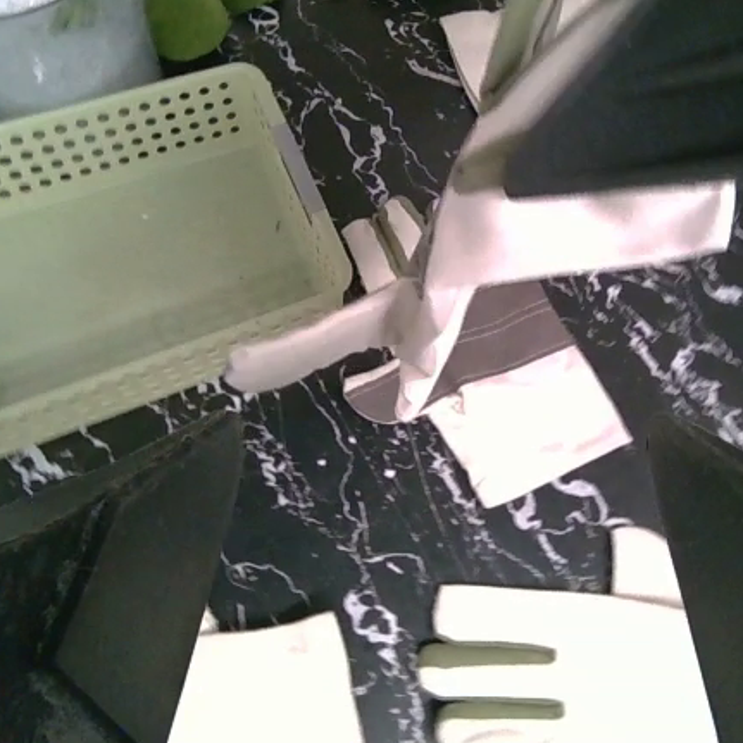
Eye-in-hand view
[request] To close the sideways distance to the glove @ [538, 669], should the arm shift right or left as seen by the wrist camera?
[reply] right
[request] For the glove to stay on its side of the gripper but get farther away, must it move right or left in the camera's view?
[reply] right
